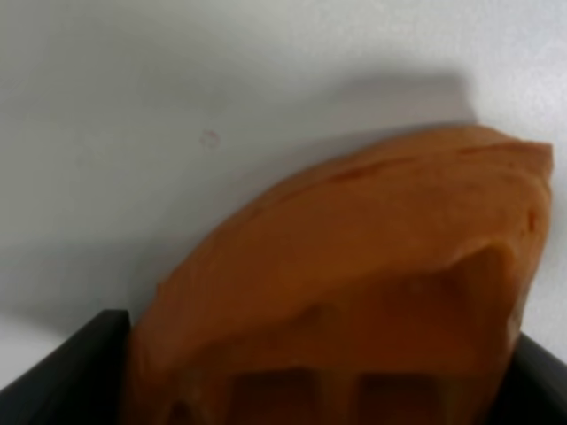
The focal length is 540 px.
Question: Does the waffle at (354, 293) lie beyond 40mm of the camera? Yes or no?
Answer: Yes

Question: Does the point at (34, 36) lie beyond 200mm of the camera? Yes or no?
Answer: No

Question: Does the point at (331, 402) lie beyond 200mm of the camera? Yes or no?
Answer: No

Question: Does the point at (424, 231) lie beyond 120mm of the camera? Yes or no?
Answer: No

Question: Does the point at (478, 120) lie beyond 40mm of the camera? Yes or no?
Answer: Yes

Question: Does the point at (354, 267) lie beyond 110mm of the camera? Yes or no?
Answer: No

